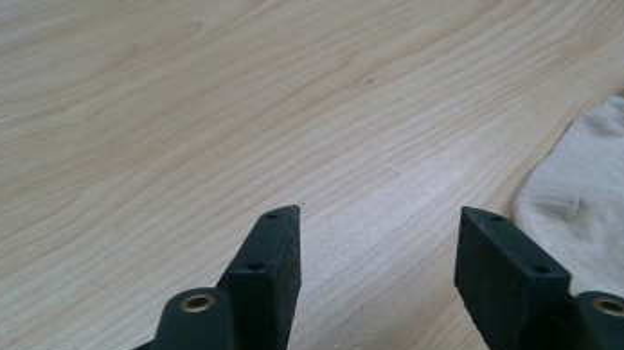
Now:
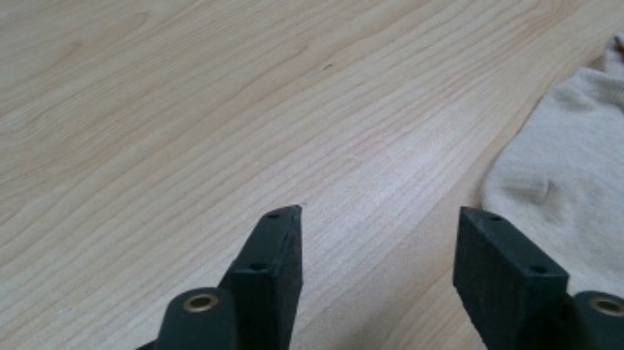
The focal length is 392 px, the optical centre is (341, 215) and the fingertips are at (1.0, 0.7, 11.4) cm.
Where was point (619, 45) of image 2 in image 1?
out of view
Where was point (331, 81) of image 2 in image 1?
[372, 95]
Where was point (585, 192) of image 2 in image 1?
[614, 213]
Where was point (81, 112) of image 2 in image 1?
[138, 109]
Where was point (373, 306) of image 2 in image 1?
[408, 306]
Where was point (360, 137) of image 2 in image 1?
[399, 148]
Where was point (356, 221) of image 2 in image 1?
[394, 226]
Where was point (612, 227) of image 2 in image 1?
out of view
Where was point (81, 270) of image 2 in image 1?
[135, 254]
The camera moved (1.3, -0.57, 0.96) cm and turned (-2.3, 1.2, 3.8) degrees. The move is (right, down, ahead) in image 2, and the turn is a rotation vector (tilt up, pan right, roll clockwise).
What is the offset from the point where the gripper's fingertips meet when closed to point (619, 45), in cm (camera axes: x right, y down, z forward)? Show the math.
In image 1: out of view, so can't triangulate
Estimated depth ≈ 19.4 cm
Right of the camera ≈ 13.9 cm
Down from the camera ≈ -8.5 cm
From the fingertips = (right, down, depth) - fingertips = (13.9, -8.5, 19.4) - (1.0, 0.7, 11.4) = (12.9, -9.2, 8.0) cm
Would closing now pinch that exact spot? no
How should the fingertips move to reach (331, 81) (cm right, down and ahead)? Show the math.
In image 1: (372, 95)
Lens distortion: small
Corrected for the turn = (372, 95) rotated by (2.3, -1.2, -3.8) degrees = (355, 76)
Disparity in x = 355 - 331 = 24 px
Pixels from centre = 355 - 341 = 14 px
Depth = (focal length * move right - pixels from centre * move ahead) / disparity = (392 * 1.3 - 14 * 0.96) / 24 = (509.6 - 13.44) / 24 = 496.16 / 24 = 20.7 cm
Right of the camera = (x - centre x) * depth / focal length = (331 - 341) * 20.7 / 392 = -0.5 cm
Down from the camera = (y - centre y) * depth / focal length = (81 - 215) * 20.7 / 392 = -7.1 cm
From the fingertips = (right, down, depth) - fingertips = (-0.5, -7.1, 20.7) - (1.0, 0.7, 11.4) = (-1.5, -7.8, 9.3) cm
Would closing now pinch that exact spot? no
